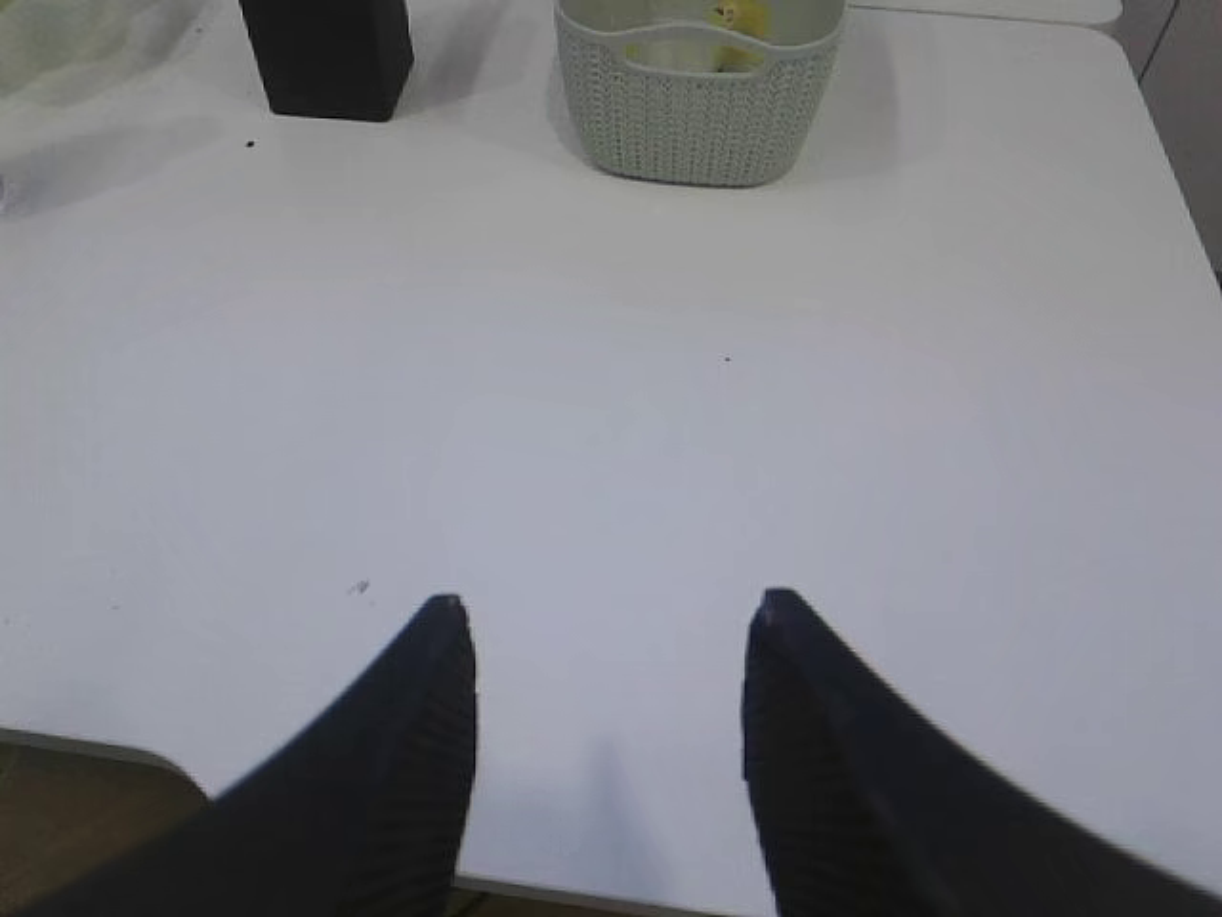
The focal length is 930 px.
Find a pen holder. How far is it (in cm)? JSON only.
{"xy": [329, 54], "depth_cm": 53.7}
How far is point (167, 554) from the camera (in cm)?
37.8
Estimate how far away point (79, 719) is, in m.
0.335
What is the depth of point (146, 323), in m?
0.458
